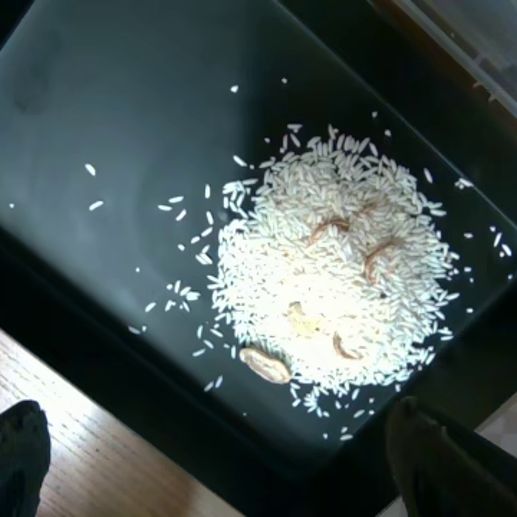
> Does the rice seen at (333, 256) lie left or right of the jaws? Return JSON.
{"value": "right"}
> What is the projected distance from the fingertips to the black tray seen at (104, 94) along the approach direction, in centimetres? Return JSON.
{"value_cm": 14.8}
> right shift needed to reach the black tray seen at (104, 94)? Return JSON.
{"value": false}
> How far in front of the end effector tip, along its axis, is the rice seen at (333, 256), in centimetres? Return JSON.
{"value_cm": 12.1}
